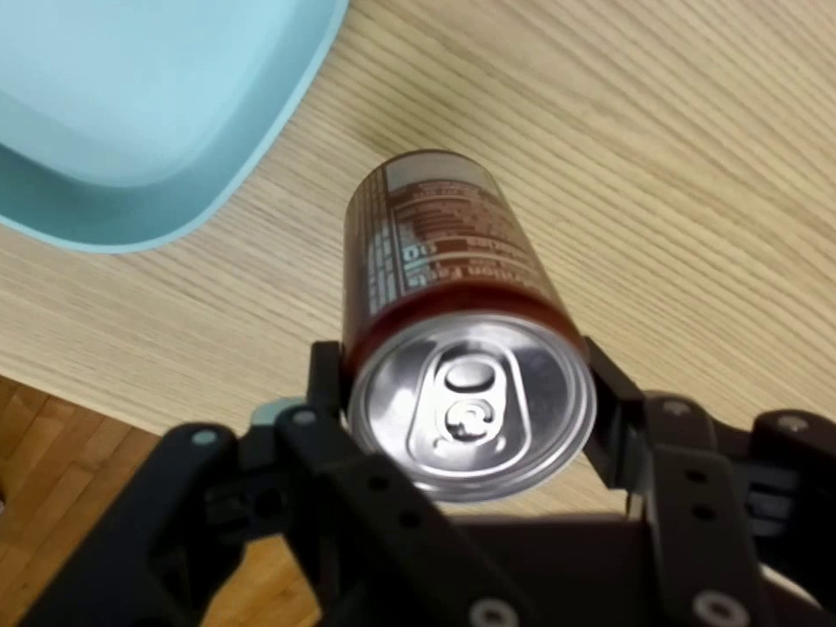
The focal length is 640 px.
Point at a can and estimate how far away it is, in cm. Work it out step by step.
Location: (466, 367)
Edges: (351, 384), (547, 276)
Size in the image = √((547 - 351)² + (384 - 276)²) = 224 px
True size ≈ 5.1 cm
Depth = focal length · true size / size in the image = 640 · 5.1 / 224 = 14.6 cm
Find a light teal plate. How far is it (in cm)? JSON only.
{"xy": [83, 114], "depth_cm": 24.7}
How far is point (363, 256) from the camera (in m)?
0.167
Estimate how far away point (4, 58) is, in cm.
23.5
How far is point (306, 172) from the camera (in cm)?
26.3
